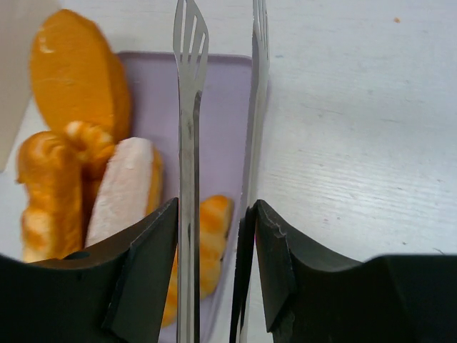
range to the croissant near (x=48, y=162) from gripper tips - 152 millimeters
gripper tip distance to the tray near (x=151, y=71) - 252 millimeters
